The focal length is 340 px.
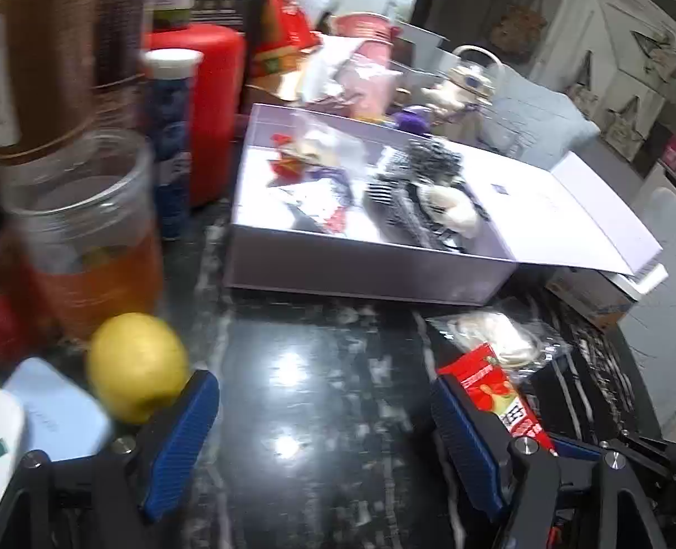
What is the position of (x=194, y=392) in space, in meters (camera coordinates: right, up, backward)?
(-0.044, -0.036, -0.094)

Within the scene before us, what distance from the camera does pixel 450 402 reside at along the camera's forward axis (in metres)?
0.098

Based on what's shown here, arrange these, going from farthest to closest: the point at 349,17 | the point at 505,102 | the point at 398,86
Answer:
1. the point at 505,102
2. the point at 398,86
3. the point at 349,17

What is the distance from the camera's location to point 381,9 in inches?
20.02

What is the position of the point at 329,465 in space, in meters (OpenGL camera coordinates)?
(-0.004, -0.108, -0.173)

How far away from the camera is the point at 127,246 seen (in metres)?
0.143

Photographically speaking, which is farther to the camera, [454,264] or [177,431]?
[454,264]

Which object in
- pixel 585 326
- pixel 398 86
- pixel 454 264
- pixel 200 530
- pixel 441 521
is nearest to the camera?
pixel 200 530

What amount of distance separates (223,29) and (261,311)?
0.230 metres

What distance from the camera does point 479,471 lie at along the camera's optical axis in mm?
72

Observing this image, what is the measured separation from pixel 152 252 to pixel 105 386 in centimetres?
7.8

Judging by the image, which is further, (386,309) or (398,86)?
(398,86)

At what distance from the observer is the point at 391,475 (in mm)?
177

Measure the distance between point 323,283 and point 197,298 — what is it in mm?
91

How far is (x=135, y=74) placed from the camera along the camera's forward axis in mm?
147

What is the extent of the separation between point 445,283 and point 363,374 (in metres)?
0.101

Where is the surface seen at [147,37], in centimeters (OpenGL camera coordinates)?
(-10.8, 14.0, -14.0)

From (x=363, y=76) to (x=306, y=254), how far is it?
0.257m

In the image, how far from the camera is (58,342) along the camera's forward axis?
0.163 m

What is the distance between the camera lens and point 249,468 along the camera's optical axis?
159 mm

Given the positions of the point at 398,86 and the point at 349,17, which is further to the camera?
the point at 398,86

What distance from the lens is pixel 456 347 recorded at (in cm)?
25.8

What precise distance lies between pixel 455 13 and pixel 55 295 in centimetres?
385.4
